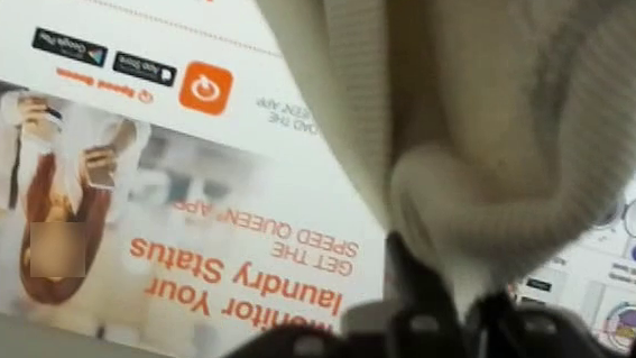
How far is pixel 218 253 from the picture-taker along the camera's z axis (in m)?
0.362

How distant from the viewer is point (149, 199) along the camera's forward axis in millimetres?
359

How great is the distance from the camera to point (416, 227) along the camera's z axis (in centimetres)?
15.7

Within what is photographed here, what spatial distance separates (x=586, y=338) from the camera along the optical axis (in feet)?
0.412

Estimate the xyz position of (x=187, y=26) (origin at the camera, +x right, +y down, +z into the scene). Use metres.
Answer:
(-0.056, -0.066, 0.353)

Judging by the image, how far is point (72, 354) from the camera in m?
0.363

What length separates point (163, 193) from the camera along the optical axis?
1.177 ft

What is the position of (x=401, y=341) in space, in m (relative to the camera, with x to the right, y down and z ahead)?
(0.012, 0.024, 0.122)

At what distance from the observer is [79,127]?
35.4 cm

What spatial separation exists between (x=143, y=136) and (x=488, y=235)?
235 millimetres

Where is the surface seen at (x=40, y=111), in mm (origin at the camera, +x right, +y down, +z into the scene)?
(-120, -29, 353)

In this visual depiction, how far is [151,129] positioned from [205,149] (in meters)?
0.025

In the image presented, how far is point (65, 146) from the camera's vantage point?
35.5 centimetres

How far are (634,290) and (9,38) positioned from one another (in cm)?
30.2

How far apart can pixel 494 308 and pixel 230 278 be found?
0.237m

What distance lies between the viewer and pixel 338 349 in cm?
12.1
